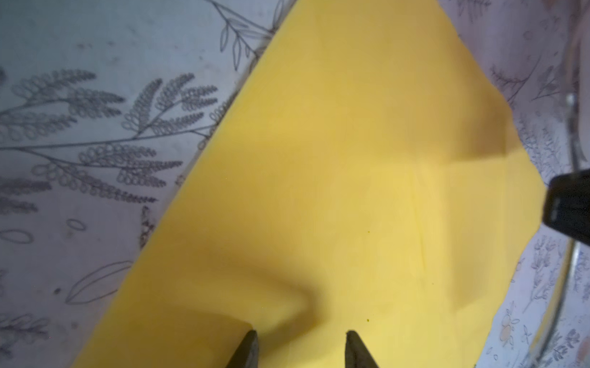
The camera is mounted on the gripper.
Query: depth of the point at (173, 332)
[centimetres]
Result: Approximately 8.1 centimetres.
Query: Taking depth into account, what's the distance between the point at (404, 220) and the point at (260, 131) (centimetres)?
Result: 7.7 centimetres or so.
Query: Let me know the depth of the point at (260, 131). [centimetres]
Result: Depth: 8.8 centimetres.
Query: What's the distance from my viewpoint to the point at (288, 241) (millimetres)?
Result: It's roughly 93 millimetres from the lens.
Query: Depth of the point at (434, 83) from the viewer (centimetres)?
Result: Around 11.5 centimetres.
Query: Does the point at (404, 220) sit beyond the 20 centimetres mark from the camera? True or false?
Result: False
